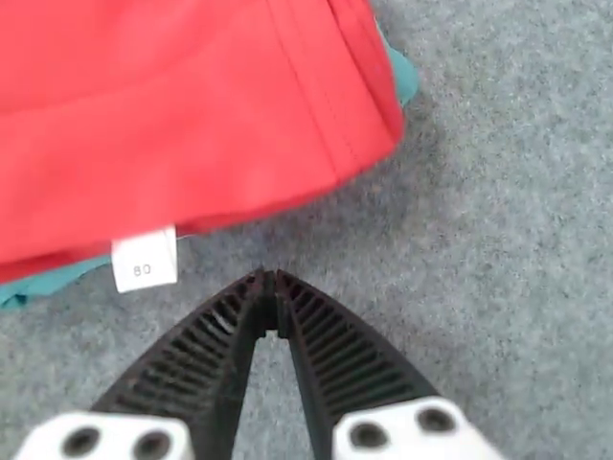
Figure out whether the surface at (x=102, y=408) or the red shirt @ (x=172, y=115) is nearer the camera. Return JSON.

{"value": "surface at (x=102, y=408)"}

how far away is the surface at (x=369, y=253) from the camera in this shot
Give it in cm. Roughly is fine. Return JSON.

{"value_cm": 17}

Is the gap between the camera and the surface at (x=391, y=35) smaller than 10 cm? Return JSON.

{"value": false}

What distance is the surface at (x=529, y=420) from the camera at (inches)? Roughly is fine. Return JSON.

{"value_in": 6}

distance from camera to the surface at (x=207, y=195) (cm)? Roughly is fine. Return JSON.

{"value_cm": 13}

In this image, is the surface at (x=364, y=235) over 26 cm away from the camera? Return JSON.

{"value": false}

